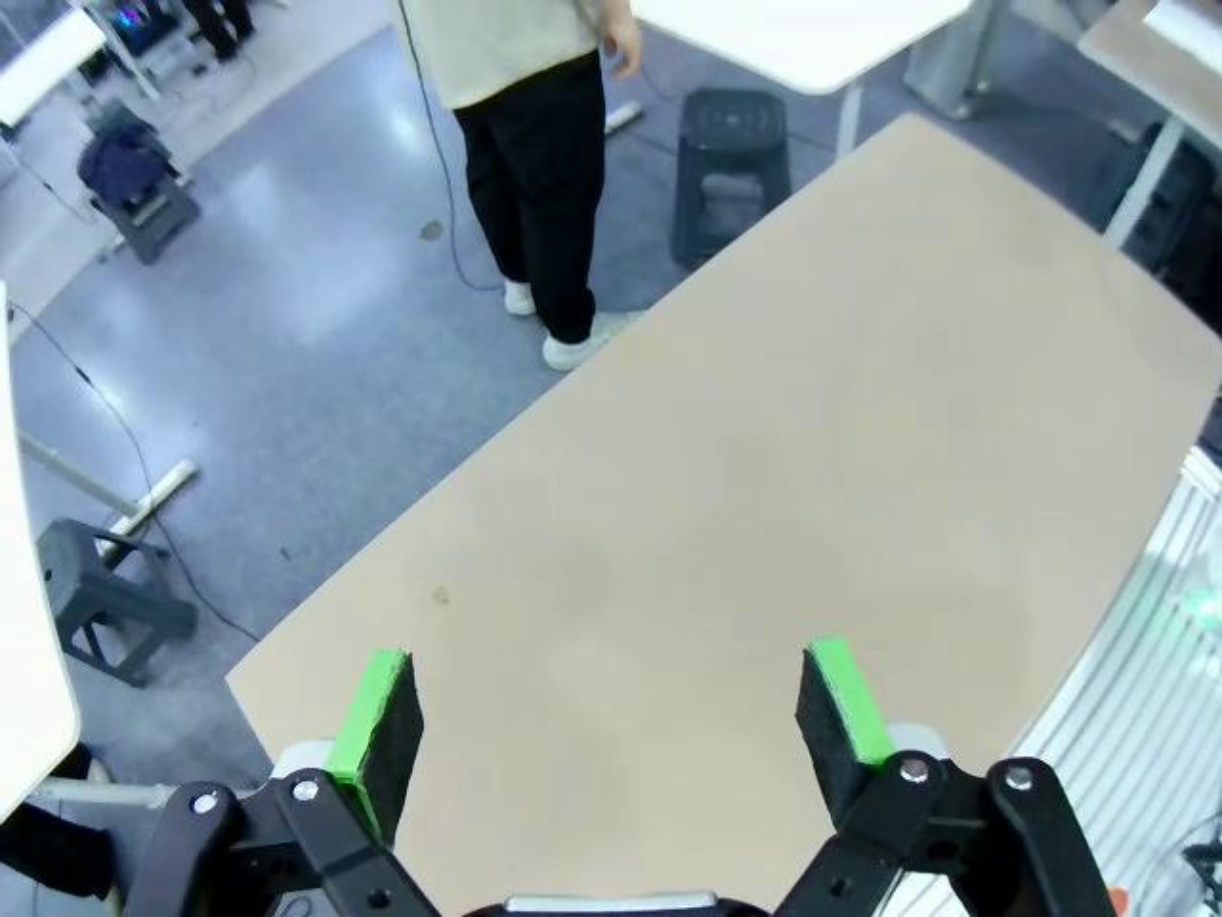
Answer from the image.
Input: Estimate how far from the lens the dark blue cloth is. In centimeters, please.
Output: 201.7 centimeters
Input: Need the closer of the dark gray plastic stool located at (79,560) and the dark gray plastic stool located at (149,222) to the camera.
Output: The dark gray plastic stool located at (79,560)
